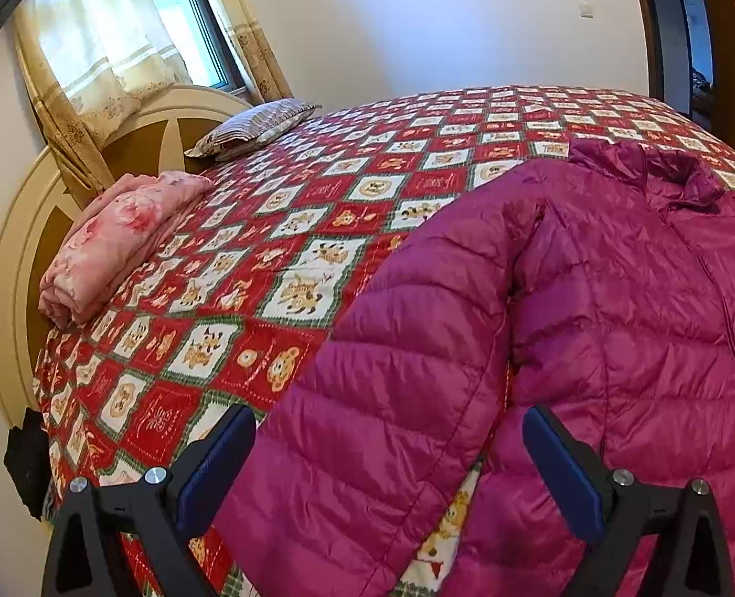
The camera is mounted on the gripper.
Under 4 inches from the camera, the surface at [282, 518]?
No

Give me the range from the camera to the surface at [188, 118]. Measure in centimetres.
Close to 115.2 centimetres.

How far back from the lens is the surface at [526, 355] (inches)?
The depth is 7.2 inches.

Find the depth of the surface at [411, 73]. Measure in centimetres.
Roughly 176.9 centimetres.

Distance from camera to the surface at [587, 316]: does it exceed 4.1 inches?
Yes

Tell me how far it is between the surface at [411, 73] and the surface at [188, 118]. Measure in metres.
My estimate is 1.432 metres.

